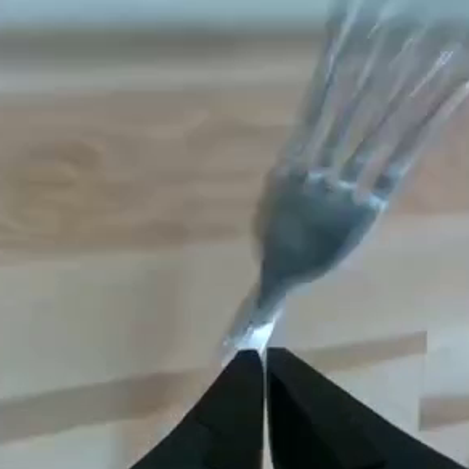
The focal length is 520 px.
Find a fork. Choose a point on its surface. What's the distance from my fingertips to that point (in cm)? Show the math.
Where the fingertips would meet: pixel (262, 373), depth: about 11.0 cm
Fork: pixel (399, 73), depth: about 15.1 cm
Forward = object depth - fingertip depth = 15.1 - 11.0 = 4.1 cm
Right of the fingertips: about 4.4 cm
Down from the fingertips: about -8.0 cm
Straight-line distance = sqrt(forward^2 + right^2 + down^2) = sqrt(4.1^2 + 4.4^2 + (-8.0)^2) = 10.0 cm
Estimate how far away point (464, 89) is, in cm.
15.7
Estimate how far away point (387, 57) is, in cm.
14.8
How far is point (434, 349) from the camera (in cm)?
18.8
